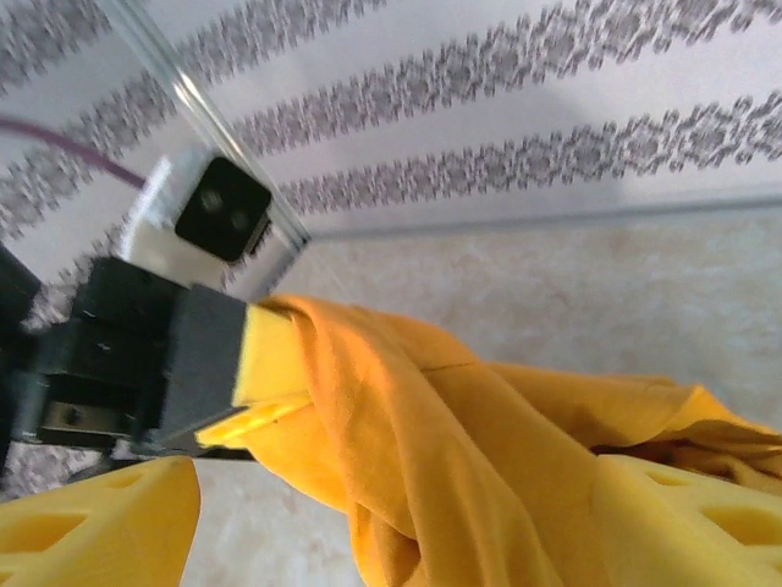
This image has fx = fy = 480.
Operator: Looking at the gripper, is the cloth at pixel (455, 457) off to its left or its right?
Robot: Right
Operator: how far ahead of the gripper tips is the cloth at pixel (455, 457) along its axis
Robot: 2.8 cm
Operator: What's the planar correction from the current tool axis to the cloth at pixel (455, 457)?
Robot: 1.6 cm to the right; 2.1 cm down
